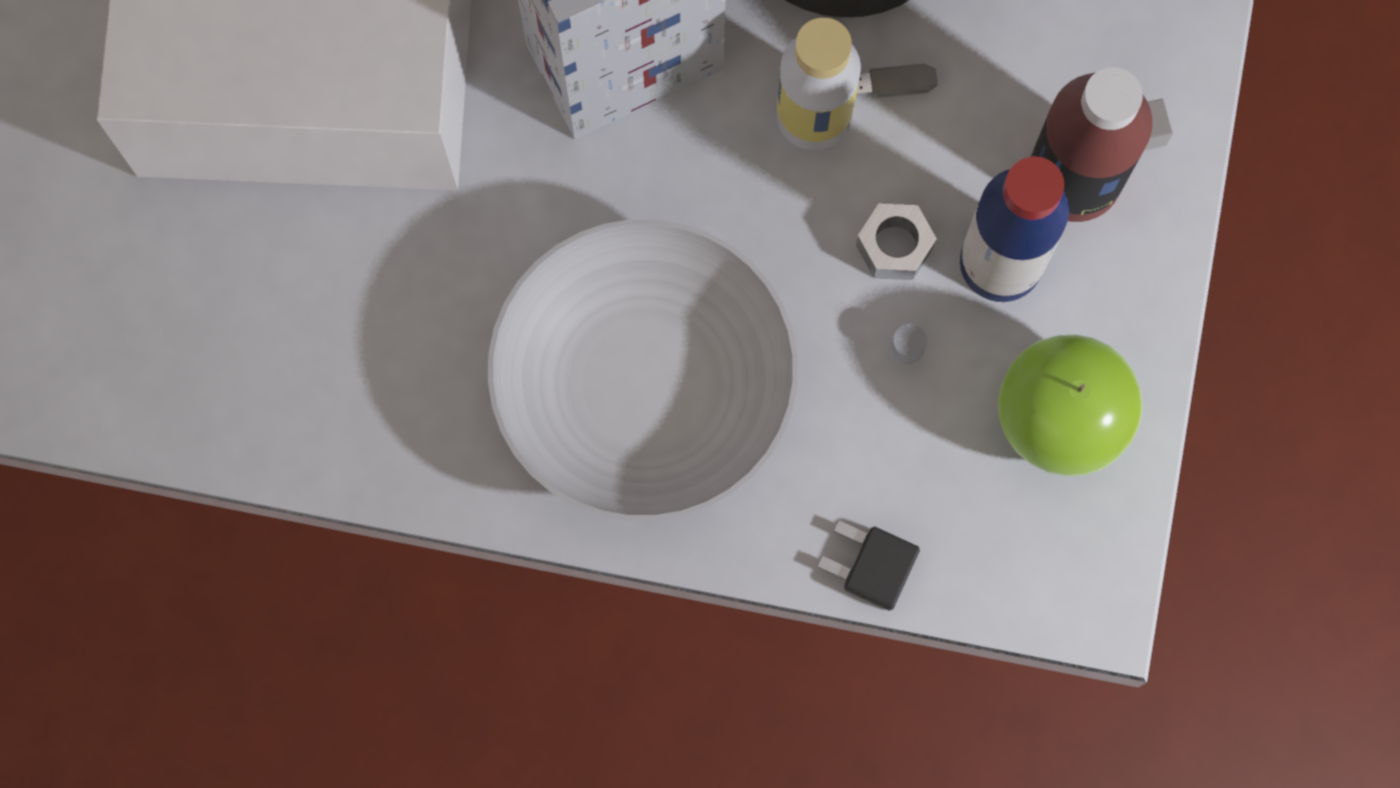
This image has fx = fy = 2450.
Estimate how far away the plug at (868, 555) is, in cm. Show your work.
Physical size: about 3.9 cm
Endpoints: (852, 593), (881, 529)
Size in pixels = sqrt((881 - 852)^2 + (593 - 529)^2) = 70 px
Distance = focal length * physical size / size in pixels = 2450 * 3.9 / 70 = 136.5 cm
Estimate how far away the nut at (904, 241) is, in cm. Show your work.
Physical size: about 4.3 cm
Endpoints: (857, 240), (934, 243)
Size in pixels = sqrt((934 - 857)^2 + (243 - 240)^2) = 77 px
Distance = focal length * physical size / size in pixels = 2450 * 4.3 / 77 = 136.8 cm
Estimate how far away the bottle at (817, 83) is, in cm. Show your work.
Physical size: about 4.3 cm
Endpoints: (779, 80), (857, 87)
Size in pixels = sqrt((857 - 779)^2 + (87 - 80)^2) = 78 px
Distance = focal length * physical size / size in pixels = 2450 * 4.3 / 78 = 135.1 cm
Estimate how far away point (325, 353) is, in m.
1.390
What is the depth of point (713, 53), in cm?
139.4
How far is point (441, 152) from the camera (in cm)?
134.5
